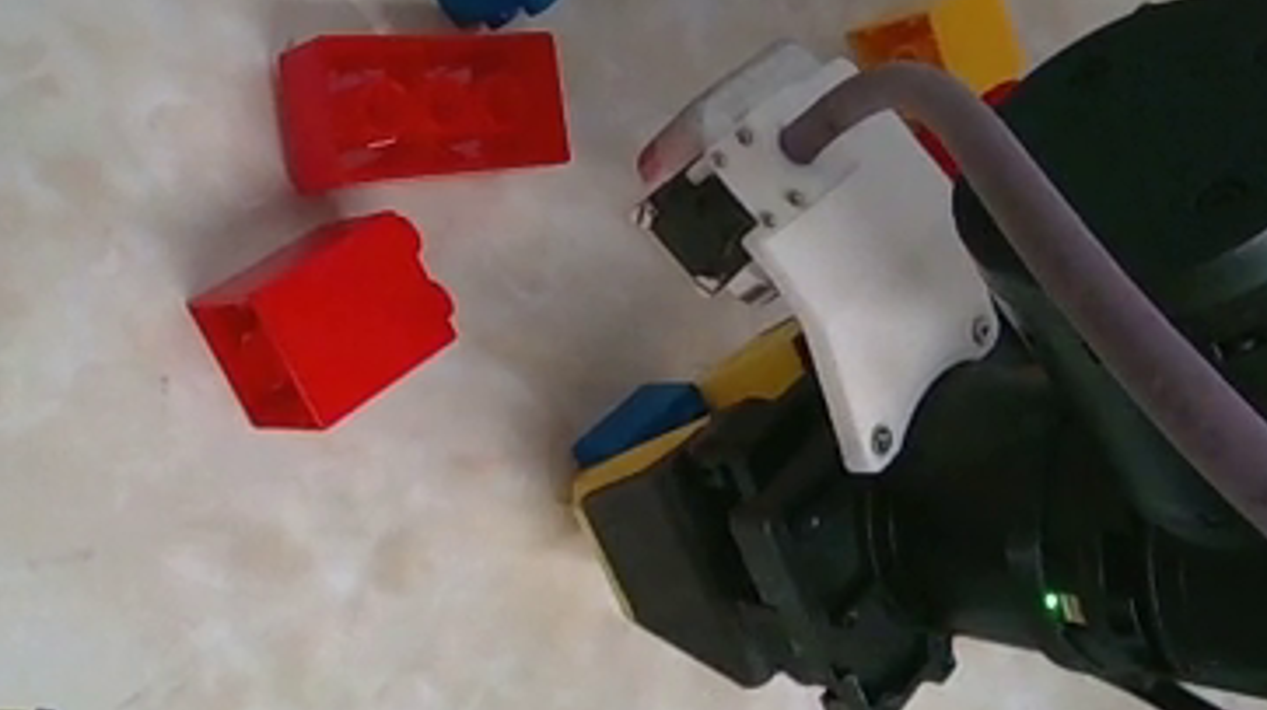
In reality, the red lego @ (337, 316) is two inches wide.
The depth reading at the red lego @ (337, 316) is eleven inches.
